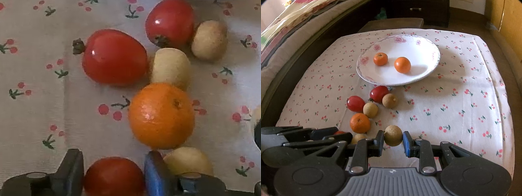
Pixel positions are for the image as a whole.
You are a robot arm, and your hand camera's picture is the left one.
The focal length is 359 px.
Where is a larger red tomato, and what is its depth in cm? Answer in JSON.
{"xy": [114, 57], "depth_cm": 18.7}
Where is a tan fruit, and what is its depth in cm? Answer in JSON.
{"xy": [209, 39], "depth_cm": 20.7}
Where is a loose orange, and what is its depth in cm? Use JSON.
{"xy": [160, 114], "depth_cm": 17.0}
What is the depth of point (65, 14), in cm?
22.4
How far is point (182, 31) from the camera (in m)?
0.209
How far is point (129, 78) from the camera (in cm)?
19.3
